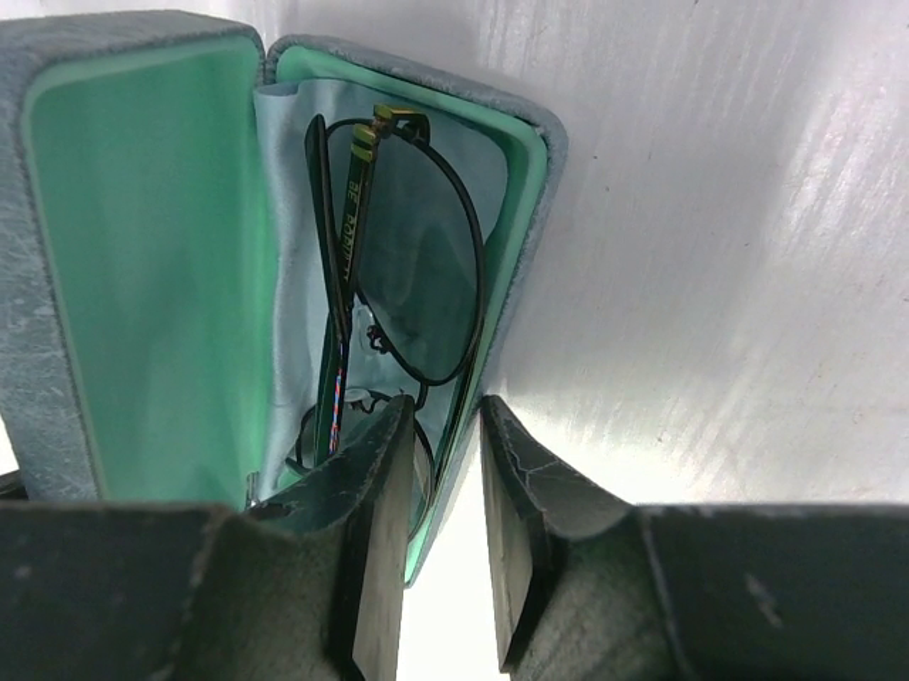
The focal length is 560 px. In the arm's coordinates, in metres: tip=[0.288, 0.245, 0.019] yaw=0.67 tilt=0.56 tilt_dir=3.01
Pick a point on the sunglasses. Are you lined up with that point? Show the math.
Sunglasses: at (419, 256)
Going straight down, the gripper lands at: (447, 404)
Error right in the image ≈ -0.010 m
Error up in the image ≈ 0.039 m
Image right, in the arm's axes = (cos(yaw), sin(yaw)) = (cos(0.67), sin(0.67)) = (0.784, 0.621)
Image up, in the arm's axes = (-sin(yaw), cos(yaw)) = (-0.621, 0.784)
Move = error right × image right + error up × image up = -0.010 × (0.784, 0.621) + 0.039 × (-0.621, 0.784) = (-0.032, 0.024) m
Goal = tip + move = (0.288, 0.245) + (-0.032, 0.024) = (0.256, 0.269) m
Distance to move = √((-0.032)² + 0.024²) = 0.040 m
Lined up (within 0.02 m)? 0.040 ≥ 0.02, so no
